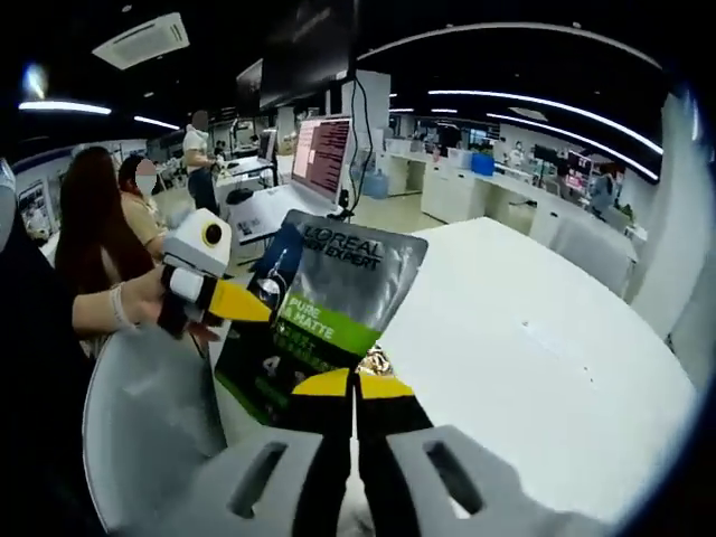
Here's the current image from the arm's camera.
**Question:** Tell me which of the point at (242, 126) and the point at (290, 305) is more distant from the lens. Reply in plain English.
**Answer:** The point at (242, 126) is farther.

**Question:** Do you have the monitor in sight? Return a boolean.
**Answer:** True

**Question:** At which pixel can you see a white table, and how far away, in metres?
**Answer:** (537, 336), 0.38 m

